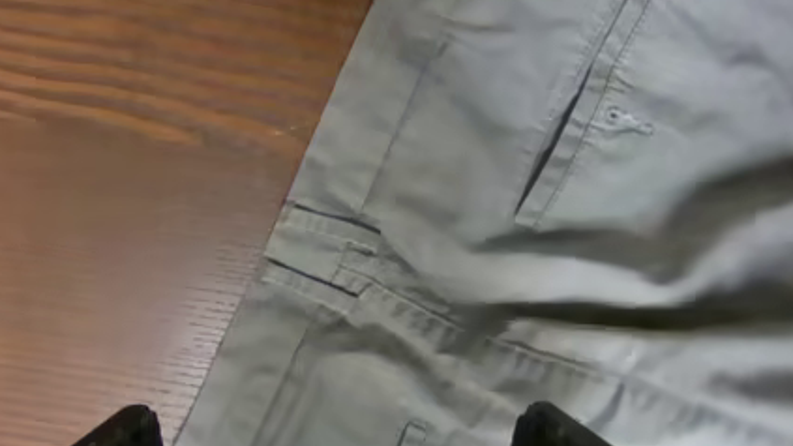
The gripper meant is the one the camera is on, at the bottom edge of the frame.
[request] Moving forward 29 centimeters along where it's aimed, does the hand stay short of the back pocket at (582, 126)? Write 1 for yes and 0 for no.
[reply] 0
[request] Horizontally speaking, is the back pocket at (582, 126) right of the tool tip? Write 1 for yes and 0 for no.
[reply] 1
